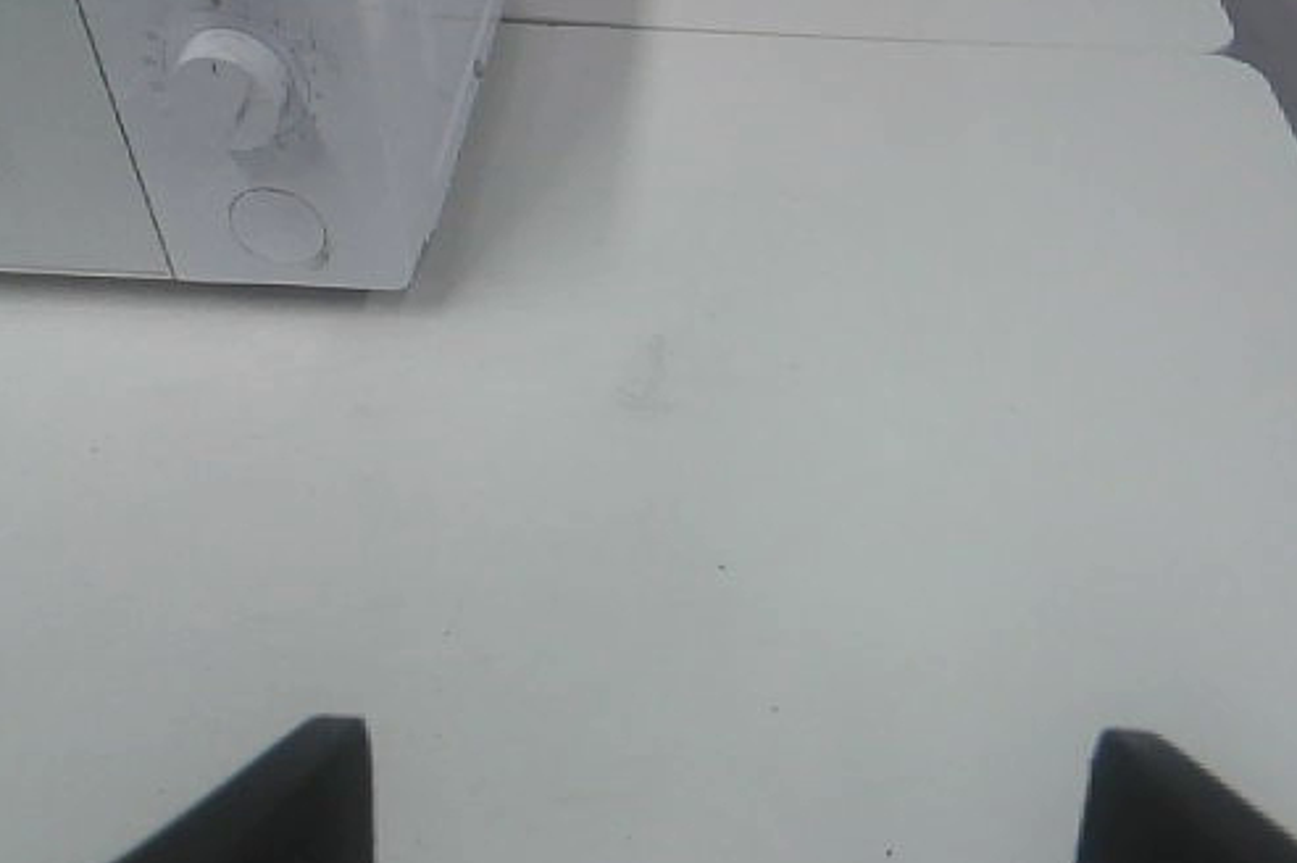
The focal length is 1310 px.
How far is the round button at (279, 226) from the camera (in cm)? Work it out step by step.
Physical size ≈ 3.4 cm
Endpoints: (231, 220), (325, 233)
Apparent size = √((325 − 231)² + (233 − 220)²) = 95 px
Distance = focal length × physical size / apparent size = 1310 × 3.4 / 95 = 46.9 cm
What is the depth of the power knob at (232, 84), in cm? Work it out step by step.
Physical size ≈ 3.9 cm
Endpoints: (218, 144), (246, 32)
Apparent size = √((246 − 218)² + (144 − 32)²) = 115 px
Distance = focal length × physical size / apparent size = 1310 × 3.9 / 115 = 44.4 cm
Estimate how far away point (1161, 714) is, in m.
0.411
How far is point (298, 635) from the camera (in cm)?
41.9
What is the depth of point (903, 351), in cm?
52.4
